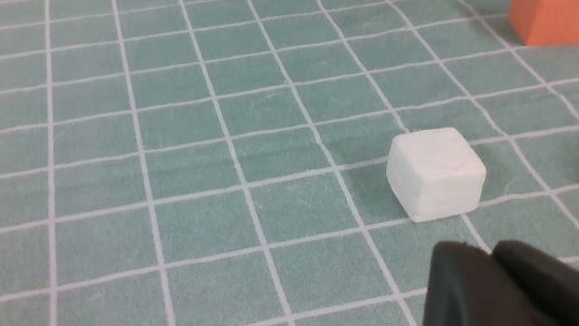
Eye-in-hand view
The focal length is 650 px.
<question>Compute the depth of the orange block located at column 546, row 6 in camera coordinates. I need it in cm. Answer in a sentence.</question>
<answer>Looking through the camera, the orange block located at column 546, row 6 is about 41.1 cm away.</answer>
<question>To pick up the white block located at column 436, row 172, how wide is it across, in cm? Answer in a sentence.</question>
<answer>From the image, the width of the white block located at column 436, row 172 is estimated at 4.6 cm.</answer>
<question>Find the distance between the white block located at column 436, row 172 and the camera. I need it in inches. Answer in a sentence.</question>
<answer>Relative to the camera, the white block located at column 436, row 172 sits at a depth of 12.1 in.</answer>
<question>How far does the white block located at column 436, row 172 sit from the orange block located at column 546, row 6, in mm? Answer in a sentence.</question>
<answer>In the real scene, the orange block located at column 546, row 6 and the white block located at column 436, row 172 are separated by 177 mm, point to point.</answer>
